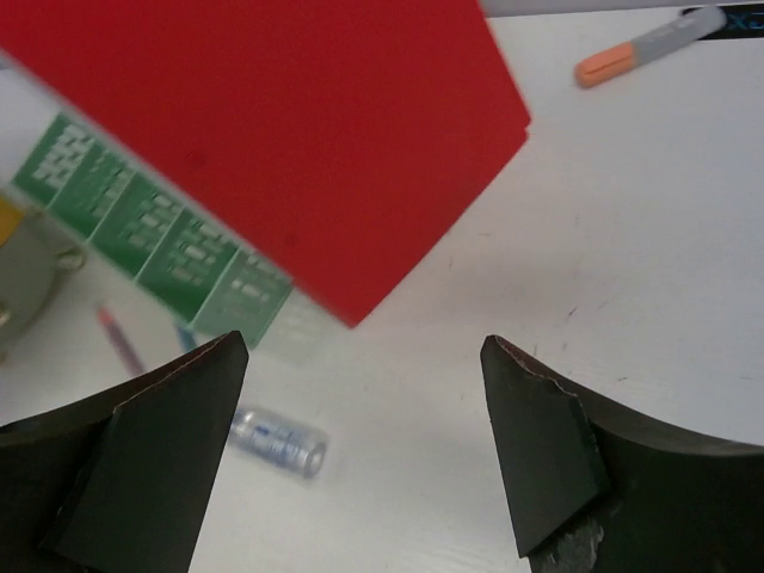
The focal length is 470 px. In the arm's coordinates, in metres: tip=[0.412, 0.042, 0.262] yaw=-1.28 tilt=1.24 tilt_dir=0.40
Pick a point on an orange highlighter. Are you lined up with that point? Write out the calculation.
Orange highlighter: pixel (696, 24)
Spot straight below the gripper: (473, 412)
Gap right in the image ≈ 0.212 m
Gap up in the image ≈ 0.319 m
Image right, in the arm's axes = (cos(yaw), sin(yaw)) = (cos(-1.28), sin(-1.28)) = (0.287, -0.958)
Image up, in the arm's axes = (-sin(yaw), cos(yaw)) = (0.958, 0.287)
Move = gap right · image right + gap up · image up = 0.212 · (0.287, -0.958) + 0.319 · (0.958, 0.287) = (0.366, -0.112) m
New position = tip + move = (0.412, 0.042) + (0.366, -0.112) = (0.778, -0.070) m
Length of the move = √(0.366² + (-0.112)²) = 0.383 m
Lined up (within 0.02 m)? 0.383 ≥ 0.02, so no
